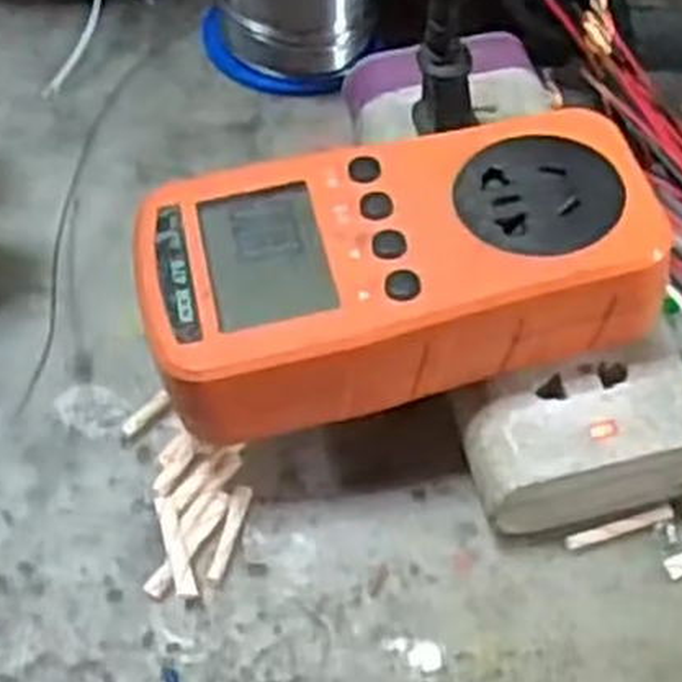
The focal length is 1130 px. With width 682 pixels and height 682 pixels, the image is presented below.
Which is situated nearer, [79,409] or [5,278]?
[79,409]

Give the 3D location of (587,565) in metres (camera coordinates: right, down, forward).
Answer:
(0.064, 0.058, 0.287)

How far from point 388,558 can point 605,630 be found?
0.06m

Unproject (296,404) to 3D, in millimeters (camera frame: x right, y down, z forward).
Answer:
(-10, 15, 270)

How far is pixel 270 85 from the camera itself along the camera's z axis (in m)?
0.41

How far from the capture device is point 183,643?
0.888ft

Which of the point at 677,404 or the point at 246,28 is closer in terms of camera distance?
the point at 677,404

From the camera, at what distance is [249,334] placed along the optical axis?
264 millimetres

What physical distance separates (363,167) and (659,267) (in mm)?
79

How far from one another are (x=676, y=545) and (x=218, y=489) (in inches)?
4.74

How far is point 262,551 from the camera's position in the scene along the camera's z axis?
28.7 centimetres

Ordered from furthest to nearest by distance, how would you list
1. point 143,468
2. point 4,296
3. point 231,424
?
point 4,296
point 143,468
point 231,424

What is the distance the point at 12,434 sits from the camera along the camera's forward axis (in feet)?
1.01

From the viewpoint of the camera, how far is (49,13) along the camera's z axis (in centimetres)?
43.1

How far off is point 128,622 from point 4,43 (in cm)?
23.6

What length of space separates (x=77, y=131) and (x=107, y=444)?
0.13m

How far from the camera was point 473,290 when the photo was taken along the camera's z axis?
26.5 cm

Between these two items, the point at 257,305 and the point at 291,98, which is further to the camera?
the point at 291,98

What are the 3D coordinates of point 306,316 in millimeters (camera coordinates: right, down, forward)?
(-8, -6, 265)

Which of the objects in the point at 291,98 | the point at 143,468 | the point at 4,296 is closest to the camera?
the point at 143,468

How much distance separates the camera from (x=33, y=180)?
0.37 meters

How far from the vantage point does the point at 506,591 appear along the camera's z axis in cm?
28.2
